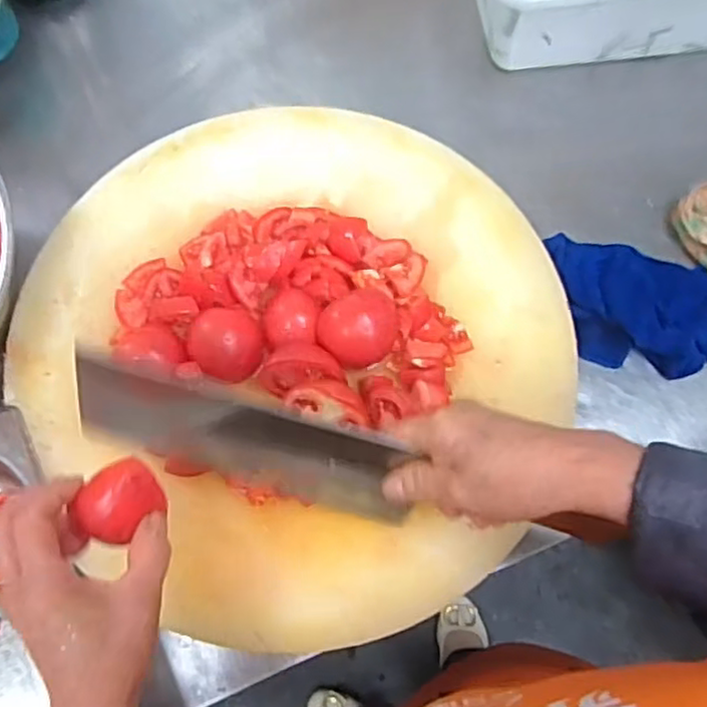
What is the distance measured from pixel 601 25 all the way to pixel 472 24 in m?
0.144

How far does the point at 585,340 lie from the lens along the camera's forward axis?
608 millimetres

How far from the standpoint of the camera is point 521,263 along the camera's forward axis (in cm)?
57.4

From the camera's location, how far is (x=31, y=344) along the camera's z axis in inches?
21.81

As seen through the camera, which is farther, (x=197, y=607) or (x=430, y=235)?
(x=430, y=235)

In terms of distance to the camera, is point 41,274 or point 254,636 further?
point 41,274

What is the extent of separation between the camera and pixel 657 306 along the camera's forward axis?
1.922 ft

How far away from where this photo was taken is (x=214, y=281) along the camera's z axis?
545mm

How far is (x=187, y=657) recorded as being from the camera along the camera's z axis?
0.535m

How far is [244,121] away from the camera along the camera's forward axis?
61.6 centimetres

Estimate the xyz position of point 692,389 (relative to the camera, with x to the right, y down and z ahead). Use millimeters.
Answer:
(293, 33, 606)

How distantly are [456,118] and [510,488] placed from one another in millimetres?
472

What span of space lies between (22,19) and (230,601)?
649mm

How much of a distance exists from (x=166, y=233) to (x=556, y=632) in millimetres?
1035

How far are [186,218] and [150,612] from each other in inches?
13.39

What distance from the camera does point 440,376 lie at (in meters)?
0.539

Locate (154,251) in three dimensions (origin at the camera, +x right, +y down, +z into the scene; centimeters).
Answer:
(-17.0, -8.5, 58.1)

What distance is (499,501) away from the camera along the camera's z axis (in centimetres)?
36.5

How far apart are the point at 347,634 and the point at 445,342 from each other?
0.231 m

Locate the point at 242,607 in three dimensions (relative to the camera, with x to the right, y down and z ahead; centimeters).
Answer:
(-8.3, 18.8, 49.5)
